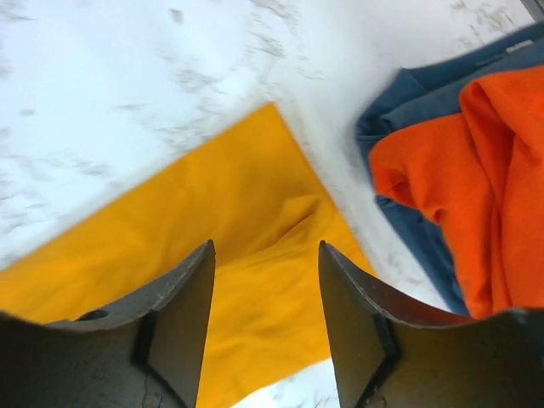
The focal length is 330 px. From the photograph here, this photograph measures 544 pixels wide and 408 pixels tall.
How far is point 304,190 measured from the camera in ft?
0.81

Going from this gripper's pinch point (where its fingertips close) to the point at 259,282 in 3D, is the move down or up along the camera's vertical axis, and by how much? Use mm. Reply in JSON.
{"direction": "down", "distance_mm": 38}

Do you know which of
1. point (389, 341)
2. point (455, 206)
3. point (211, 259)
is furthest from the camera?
point (455, 206)

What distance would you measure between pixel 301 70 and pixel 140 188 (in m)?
0.15

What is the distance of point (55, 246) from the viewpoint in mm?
258

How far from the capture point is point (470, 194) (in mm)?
192

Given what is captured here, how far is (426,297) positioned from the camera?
0.828 ft

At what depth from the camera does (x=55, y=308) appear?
0.826 feet

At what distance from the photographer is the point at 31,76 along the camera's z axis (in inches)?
10.36

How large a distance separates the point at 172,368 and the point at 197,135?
0.20 meters

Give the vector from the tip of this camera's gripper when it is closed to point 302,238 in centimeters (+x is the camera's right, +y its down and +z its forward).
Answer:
(2.4, 0.3, 8.6)

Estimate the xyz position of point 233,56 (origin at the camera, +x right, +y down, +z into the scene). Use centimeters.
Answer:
(-2.9, -11.5, 25.7)

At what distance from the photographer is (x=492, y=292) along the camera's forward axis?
20.3cm

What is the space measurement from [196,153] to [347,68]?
13.3 cm

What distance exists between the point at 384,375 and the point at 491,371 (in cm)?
3.0

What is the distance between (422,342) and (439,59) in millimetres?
264

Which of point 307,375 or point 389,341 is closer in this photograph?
point 389,341

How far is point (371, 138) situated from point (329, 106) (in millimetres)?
49

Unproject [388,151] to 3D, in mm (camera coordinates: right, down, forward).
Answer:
(74, -33, 206)

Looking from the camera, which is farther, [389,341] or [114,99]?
[114,99]

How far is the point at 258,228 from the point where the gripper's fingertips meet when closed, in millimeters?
101

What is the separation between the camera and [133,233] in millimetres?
255

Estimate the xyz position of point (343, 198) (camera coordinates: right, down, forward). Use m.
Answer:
(0.056, -0.005, 0.254)

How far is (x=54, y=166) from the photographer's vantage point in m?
0.26

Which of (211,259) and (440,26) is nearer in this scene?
(211,259)

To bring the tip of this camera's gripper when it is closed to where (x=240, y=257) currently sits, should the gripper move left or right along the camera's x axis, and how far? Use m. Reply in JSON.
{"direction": "left", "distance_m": 0.021}

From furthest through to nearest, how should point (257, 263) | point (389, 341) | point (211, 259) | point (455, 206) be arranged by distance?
point (257, 263), point (455, 206), point (211, 259), point (389, 341)
